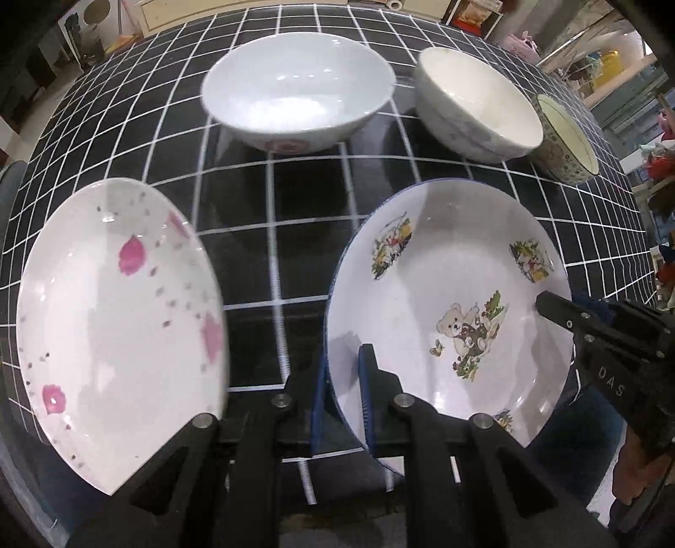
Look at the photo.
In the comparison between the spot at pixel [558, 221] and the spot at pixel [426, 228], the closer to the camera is the spot at pixel [426, 228].
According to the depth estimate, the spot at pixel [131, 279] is 12.2cm from the camera.
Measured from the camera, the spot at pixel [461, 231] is 15.4cm away.
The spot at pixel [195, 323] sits 12.1cm from the camera.
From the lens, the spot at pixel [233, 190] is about 14.5cm away.
